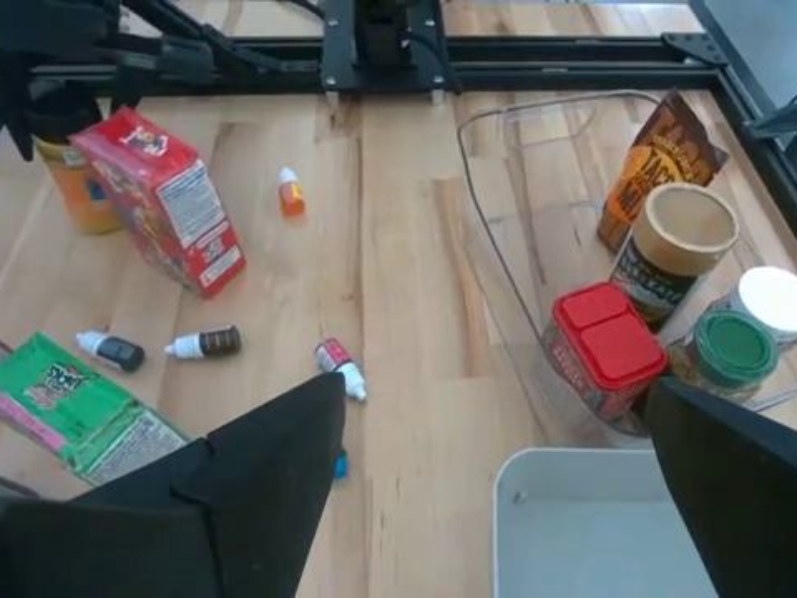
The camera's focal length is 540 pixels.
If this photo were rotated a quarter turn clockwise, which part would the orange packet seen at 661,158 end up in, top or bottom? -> bottom
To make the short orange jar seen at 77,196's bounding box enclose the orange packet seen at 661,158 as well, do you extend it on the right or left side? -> right
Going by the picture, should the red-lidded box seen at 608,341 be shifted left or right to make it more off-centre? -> right
